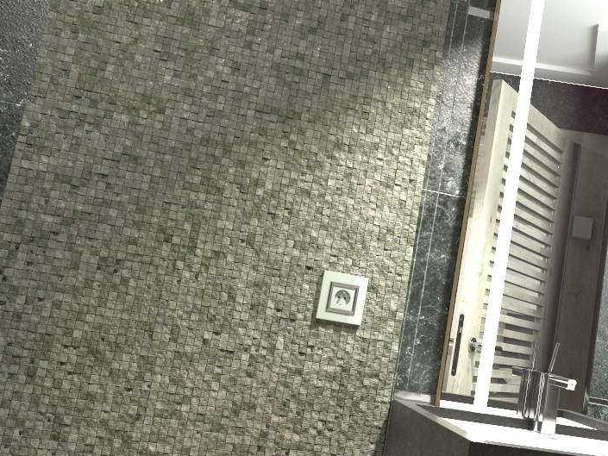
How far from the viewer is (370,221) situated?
206 cm

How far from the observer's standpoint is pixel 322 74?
208cm

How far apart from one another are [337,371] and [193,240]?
0.51 metres

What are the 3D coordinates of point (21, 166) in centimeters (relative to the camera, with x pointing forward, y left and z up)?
(197, 69, 15)

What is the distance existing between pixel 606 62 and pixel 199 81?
3.89 ft

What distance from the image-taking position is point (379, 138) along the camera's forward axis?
6.84 ft

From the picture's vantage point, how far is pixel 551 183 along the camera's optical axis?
2092 millimetres

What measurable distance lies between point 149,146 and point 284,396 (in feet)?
2.40

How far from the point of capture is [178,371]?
1.97 m

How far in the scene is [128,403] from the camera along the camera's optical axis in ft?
6.39

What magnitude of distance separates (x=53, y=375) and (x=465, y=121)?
1267 mm

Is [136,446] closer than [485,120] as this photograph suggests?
Yes

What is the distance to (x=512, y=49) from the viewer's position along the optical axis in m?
2.11

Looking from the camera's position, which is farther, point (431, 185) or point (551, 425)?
point (431, 185)

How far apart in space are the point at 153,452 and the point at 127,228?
21.9 inches

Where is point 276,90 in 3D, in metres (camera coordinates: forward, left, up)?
(2.06, 0.07, 0.37)

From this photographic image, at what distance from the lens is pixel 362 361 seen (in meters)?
2.03

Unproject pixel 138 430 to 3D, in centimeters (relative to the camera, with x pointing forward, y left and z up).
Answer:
(194, 40, -50)

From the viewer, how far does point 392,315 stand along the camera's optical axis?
6.71ft

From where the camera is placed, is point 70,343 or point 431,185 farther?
point 431,185

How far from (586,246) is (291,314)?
86cm
